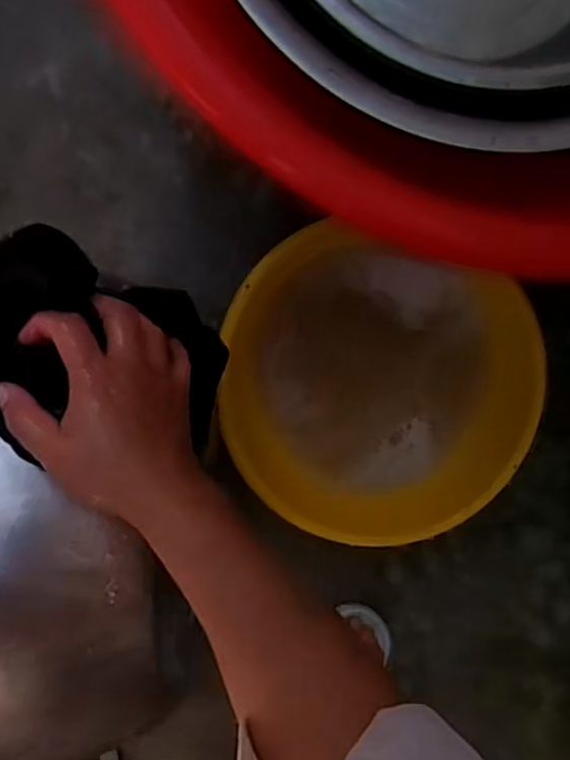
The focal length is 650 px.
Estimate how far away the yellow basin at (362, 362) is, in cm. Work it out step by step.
Endpoints: (219, 386), (547, 386)
True span ≈ 39.2 cm
Apparent span = 547 − 219 = 328 px
Depth = focal length × true span / apparent span = 650 × 39.2 / 328 = 77.7 cm
